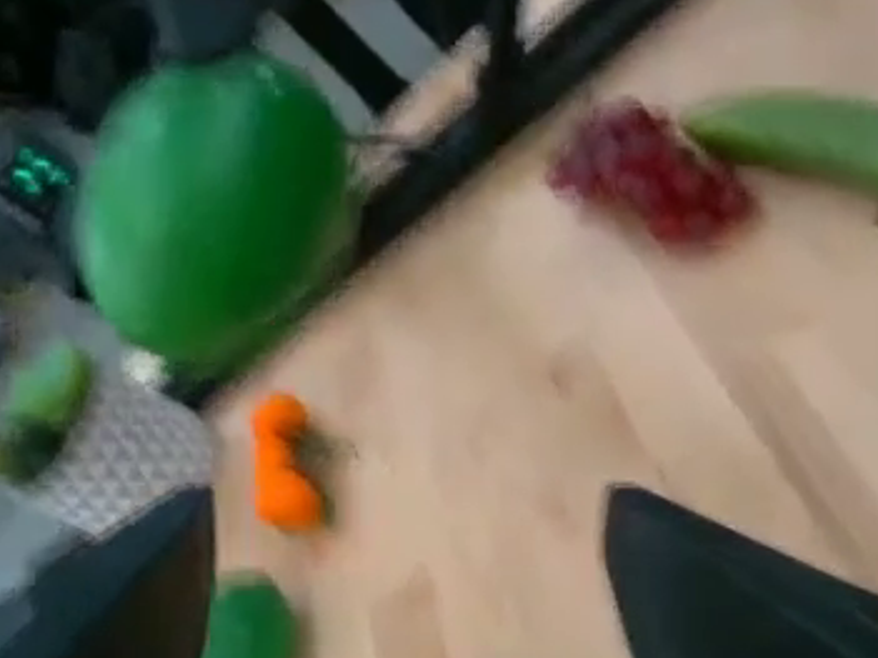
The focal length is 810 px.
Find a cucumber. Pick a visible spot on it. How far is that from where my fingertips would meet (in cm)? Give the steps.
Where the fingertips would meet: pixel (416, 524), depth ≈ 11.0 cm
Cucumber: pixel (854, 141), depth ≈ 36.6 cm
Ahead = object depth - fingertip depth = 36.6 - 11.0 = 25.6 cm
Right of the fingertips ≈ 22.4 cm
Down from the fingertips ≈ -12.9 cm
Distance = √(ahead² + right² + down²) = √(25.6² + 22.4² + (-12.9)²) = 36.4 cm
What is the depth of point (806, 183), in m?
0.411
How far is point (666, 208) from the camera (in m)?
0.438
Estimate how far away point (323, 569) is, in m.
0.535
